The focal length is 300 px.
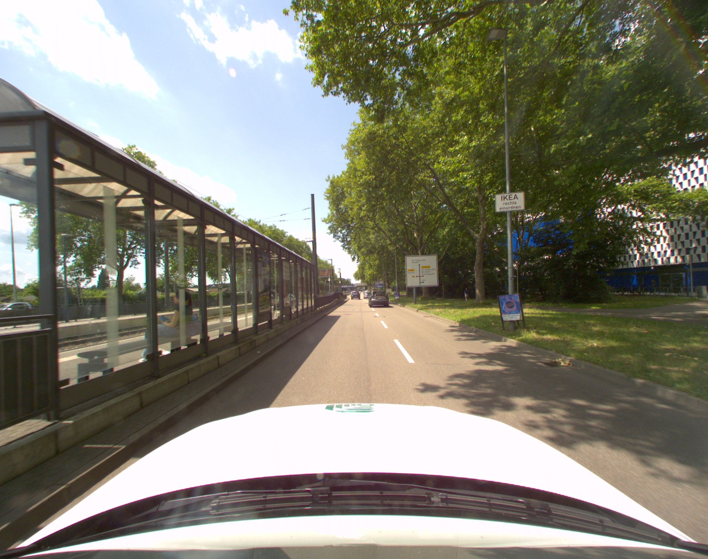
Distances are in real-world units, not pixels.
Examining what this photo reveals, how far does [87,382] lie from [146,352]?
5.98 ft

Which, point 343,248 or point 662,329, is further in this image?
point 343,248

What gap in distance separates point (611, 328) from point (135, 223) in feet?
41.5

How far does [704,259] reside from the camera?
100ft

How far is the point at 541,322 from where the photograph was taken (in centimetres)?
1122

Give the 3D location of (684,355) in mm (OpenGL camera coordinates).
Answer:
(6014, -1378, -5621)

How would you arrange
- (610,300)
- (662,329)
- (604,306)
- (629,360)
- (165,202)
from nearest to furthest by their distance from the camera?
(165,202) → (629,360) → (662,329) → (604,306) → (610,300)

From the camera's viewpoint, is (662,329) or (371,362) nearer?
(371,362)

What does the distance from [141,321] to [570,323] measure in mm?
20466

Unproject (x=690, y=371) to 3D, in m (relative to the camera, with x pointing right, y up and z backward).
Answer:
(5.33, -1.44, -4.89)

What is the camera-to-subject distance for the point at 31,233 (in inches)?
1234

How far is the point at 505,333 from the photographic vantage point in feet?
31.4

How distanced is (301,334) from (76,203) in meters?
7.00

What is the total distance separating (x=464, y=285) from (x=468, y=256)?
4.99 metres

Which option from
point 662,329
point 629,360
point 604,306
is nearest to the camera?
point 629,360

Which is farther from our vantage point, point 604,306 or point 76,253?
point 76,253

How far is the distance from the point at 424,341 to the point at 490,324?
12.5ft

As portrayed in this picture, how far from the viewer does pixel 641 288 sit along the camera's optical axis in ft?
101

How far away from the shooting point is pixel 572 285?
28.1 metres

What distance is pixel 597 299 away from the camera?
88.1 ft

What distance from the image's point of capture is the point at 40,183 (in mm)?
2754

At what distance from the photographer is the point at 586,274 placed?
29.1m

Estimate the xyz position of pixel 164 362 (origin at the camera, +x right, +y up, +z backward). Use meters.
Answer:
(-2.77, -1.19, -4.27)
